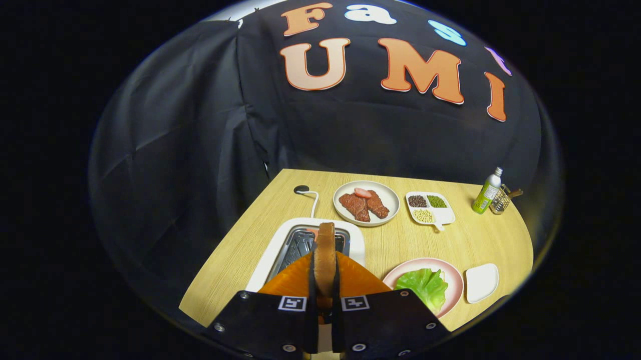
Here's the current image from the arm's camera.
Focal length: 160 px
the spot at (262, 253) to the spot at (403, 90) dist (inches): 30
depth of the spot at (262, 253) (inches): 13
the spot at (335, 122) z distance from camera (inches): 26
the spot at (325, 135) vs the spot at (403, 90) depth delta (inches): 10
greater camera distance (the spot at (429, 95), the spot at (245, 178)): spot at (245, 178)
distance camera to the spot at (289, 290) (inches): 3
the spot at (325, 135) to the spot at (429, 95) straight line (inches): 20
